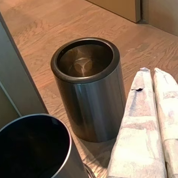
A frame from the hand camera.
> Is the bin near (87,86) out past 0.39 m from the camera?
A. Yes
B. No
A. Yes
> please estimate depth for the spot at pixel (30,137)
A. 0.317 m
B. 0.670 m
B. 0.670 m
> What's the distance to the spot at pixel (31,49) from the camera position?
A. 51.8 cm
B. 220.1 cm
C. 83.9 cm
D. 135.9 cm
D. 135.9 cm
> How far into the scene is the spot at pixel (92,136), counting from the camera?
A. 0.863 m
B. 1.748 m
A. 0.863 m
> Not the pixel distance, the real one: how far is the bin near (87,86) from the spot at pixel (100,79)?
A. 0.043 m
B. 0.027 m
A. 0.043 m
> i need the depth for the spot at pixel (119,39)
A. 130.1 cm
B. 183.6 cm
A. 130.1 cm
